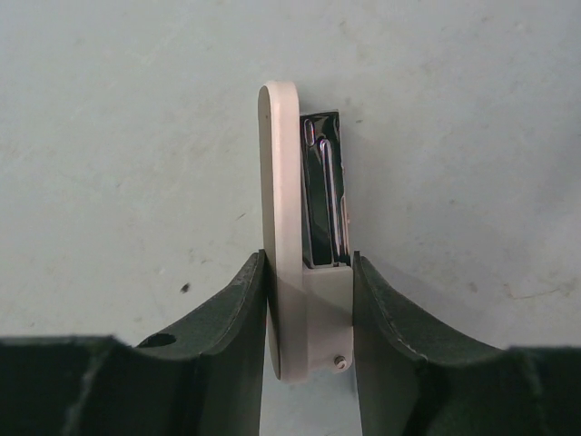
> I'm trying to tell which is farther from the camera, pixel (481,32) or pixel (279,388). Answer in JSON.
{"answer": "pixel (279,388)"}
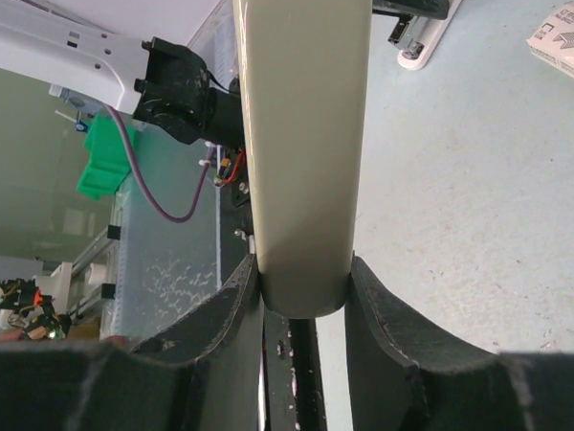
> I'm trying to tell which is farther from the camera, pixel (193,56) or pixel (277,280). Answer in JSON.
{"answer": "pixel (193,56)"}
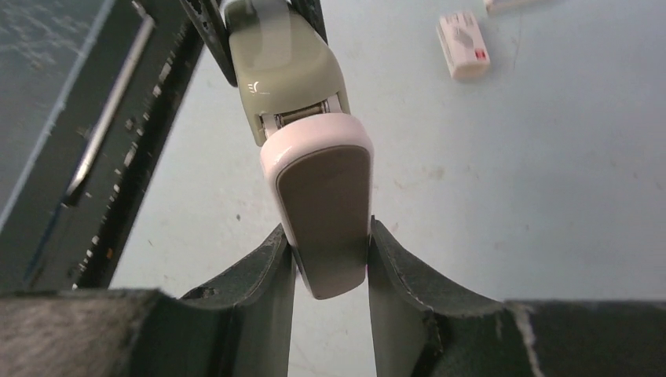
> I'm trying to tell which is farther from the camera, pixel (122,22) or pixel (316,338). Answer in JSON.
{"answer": "pixel (122,22)"}
